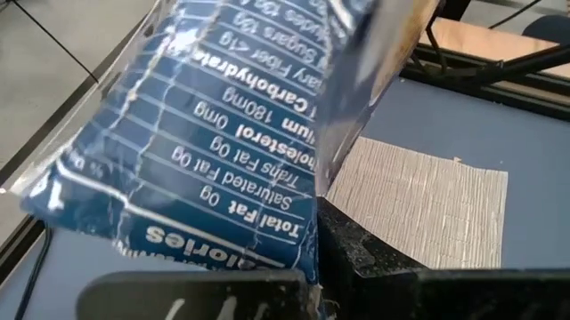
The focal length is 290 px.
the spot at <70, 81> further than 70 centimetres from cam yes
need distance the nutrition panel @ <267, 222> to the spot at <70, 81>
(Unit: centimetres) The distance is about 201.0 centimetres.
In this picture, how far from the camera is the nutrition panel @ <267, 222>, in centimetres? Around 6.9 centimetres.
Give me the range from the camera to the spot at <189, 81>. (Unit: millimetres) 67 millimetres.
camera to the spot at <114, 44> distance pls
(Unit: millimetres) It's about 1709 millimetres away.
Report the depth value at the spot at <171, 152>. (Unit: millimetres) It's roughly 65 millimetres from the lens.
